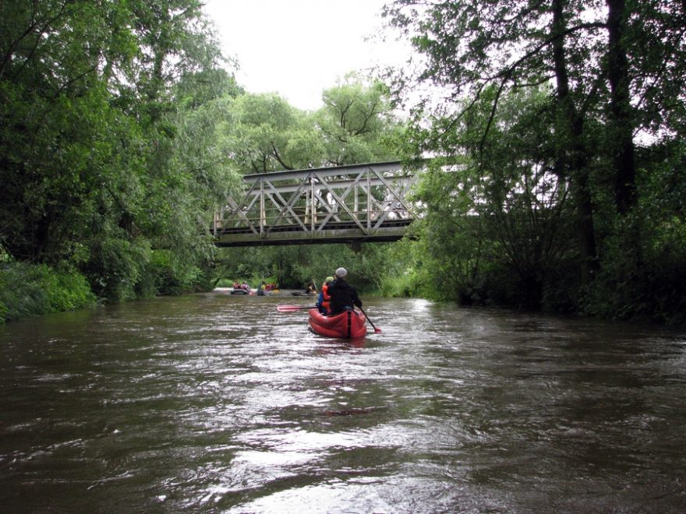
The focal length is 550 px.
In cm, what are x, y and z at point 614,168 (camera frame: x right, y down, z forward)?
(655, -213, 1333)

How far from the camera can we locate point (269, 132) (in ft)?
119

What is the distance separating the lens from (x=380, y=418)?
4852 mm

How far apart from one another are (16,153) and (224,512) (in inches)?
403

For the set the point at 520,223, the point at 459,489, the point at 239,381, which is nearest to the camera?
the point at 459,489

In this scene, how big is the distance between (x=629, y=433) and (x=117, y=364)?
6246 millimetres

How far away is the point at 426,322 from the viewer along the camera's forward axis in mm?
13977

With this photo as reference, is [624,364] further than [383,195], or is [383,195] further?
[383,195]

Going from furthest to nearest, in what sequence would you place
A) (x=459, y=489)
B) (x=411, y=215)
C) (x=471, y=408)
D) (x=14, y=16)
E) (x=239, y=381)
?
(x=411, y=215), (x=14, y=16), (x=239, y=381), (x=471, y=408), (x=459, y=489)

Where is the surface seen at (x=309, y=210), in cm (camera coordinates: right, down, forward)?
(-226, -316, 3772)

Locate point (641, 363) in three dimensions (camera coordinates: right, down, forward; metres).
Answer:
(4.09, 1.45, 7.56)

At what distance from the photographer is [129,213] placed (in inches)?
600

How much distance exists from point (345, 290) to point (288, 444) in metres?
6.61

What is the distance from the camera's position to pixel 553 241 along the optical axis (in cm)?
1711

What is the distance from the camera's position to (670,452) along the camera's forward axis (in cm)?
391

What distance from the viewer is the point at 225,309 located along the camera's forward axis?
772 inches

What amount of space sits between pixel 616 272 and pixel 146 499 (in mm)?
13046

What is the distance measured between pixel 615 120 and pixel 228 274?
3736 cm

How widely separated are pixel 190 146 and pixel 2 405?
48.1ft

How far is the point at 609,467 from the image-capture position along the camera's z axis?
3.62 metres

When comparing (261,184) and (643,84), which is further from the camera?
(261,184)

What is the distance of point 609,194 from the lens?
45.8 feet
